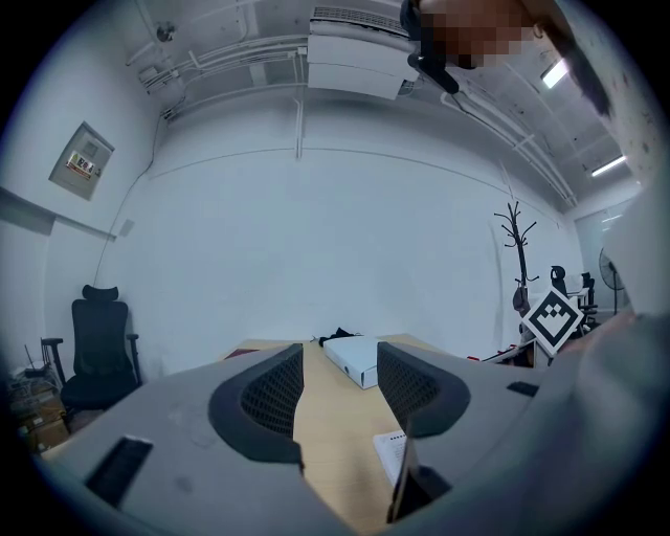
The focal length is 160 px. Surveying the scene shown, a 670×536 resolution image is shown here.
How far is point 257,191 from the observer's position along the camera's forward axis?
3.151 feet

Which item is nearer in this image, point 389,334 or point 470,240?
point 389,334

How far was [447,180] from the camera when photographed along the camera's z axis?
1.157 m

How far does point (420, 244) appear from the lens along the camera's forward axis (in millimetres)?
1023

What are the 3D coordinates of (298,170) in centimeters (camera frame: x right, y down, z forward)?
(-27.9, -70.0, 101.4)

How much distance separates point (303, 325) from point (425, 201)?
1241mm

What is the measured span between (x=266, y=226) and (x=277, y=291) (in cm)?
41.5

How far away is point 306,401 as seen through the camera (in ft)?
1.087

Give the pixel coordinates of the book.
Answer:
(389, 452)

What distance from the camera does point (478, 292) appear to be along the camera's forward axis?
40.62 inches

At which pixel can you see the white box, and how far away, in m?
(356, 356), 0.484 m

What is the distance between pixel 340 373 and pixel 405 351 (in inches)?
20.60

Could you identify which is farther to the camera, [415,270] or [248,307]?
[415,270]

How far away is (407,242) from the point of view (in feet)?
3.328

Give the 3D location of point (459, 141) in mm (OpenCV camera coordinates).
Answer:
(1445, -1503, 1306)

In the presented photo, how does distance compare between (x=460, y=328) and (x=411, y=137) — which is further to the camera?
(x=411, y=137)

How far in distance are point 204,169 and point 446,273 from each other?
2.068 m

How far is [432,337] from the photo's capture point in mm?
942

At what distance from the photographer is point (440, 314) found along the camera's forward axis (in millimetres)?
970
